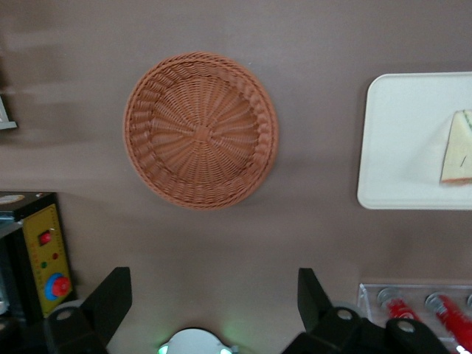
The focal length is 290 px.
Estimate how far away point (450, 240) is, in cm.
60.9
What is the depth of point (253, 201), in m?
0.619
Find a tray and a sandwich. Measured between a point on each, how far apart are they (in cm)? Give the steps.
Tray: at (401, 147), depth ~ 56.2 cm
Sandwich: at (456, 150), depth ~ 55.4 cm
Offset across the image ~ 10.4 cm
Depth offset = 56.2 - 55.4 = 0.8 cm
Straight-line distance = sqrt(offset across the image**2 + depth offset**2) = sqrt(10.4**2 + 0.8**2) = 10.4 cm
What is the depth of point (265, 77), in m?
0.547
